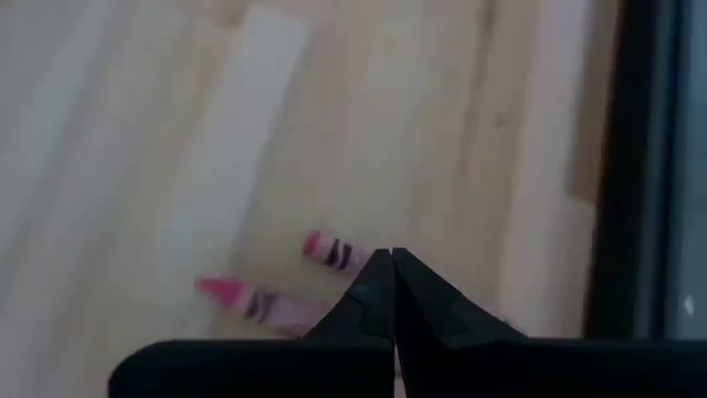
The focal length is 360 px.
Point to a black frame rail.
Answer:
(640, 166)

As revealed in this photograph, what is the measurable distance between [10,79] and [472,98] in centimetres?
15.2

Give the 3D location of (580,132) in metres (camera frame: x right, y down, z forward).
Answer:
(0.093, -0.028, 0.148)

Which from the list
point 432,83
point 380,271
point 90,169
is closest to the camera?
point 380,271

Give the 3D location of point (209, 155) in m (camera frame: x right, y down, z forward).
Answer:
(-0.047, -0.015, 0.116)

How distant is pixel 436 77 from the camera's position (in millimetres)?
139

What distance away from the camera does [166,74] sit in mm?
117

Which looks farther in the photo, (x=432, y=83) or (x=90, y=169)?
(x=432, y=83)

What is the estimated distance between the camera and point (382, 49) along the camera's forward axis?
13.6 cm

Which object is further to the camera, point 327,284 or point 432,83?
point 432,83

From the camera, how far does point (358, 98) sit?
130 mm

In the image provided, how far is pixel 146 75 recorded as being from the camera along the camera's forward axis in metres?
0.115

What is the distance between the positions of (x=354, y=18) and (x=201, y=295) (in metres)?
0.112

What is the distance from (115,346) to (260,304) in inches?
1.60

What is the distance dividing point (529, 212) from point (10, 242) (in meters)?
0.166

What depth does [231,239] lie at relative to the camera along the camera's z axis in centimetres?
11.2

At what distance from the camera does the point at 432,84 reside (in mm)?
138

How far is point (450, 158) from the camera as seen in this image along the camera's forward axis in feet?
0.438
